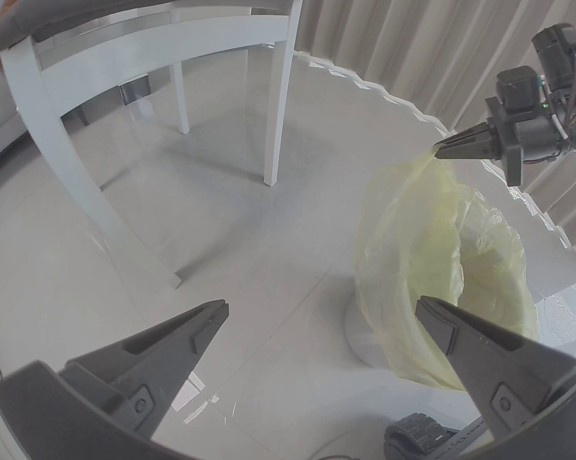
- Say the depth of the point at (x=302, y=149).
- About 64.5 cm.
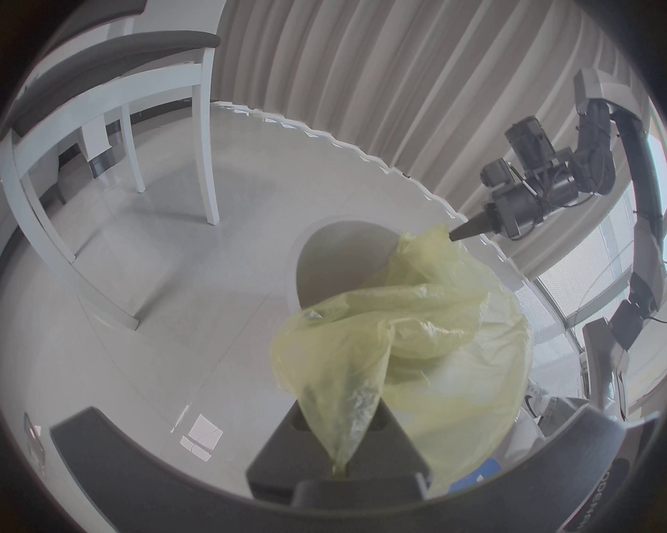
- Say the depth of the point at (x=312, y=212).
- About 60.7 cm.
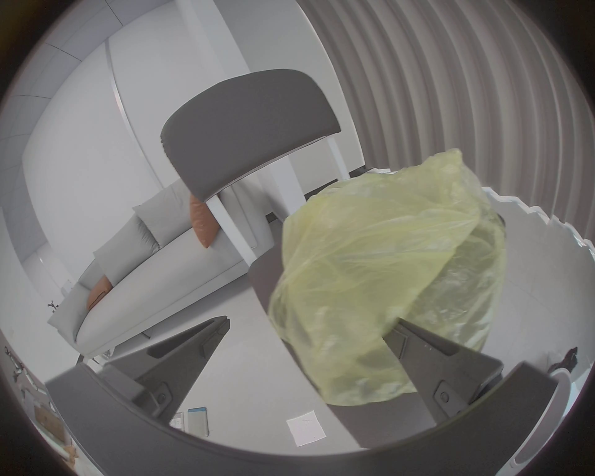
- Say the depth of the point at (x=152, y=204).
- About 92.6 cm.
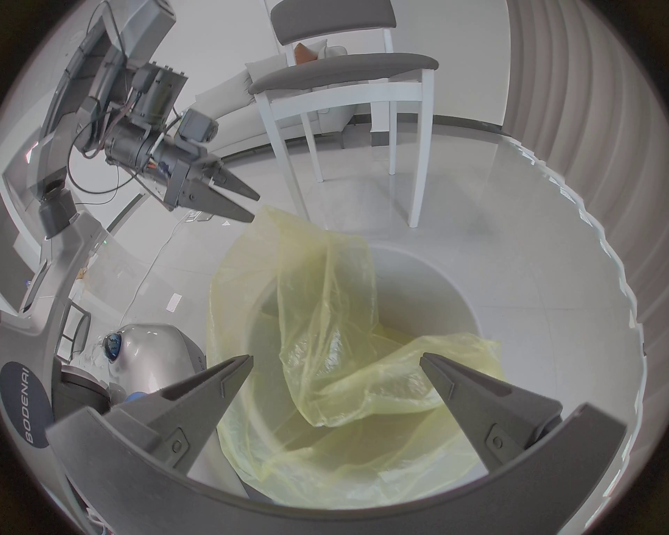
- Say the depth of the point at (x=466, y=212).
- About 53.8 cm.
